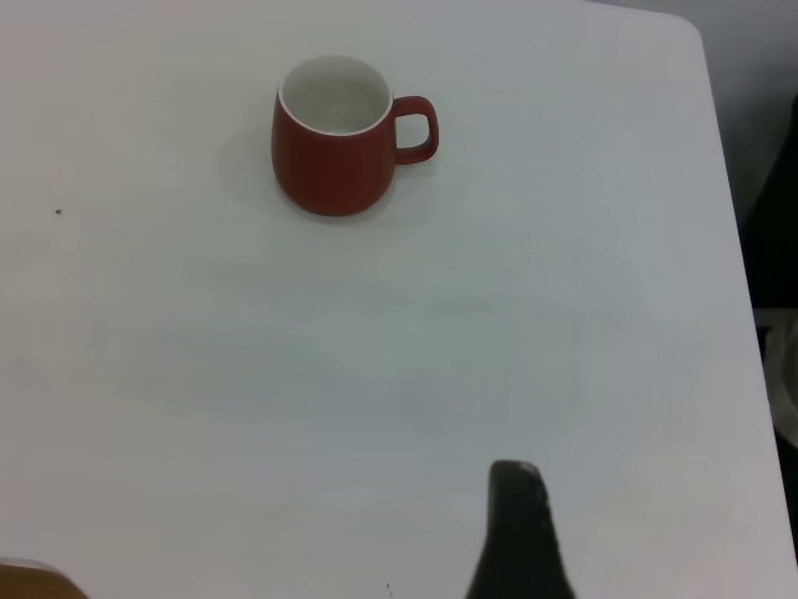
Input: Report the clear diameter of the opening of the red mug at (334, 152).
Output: about 7.5 cm
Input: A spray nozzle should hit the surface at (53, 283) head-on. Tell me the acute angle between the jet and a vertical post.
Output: about 0°
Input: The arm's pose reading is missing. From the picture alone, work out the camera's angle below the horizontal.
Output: about 59°
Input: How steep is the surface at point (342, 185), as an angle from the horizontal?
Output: about 84°
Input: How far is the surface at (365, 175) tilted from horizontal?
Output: about 86°
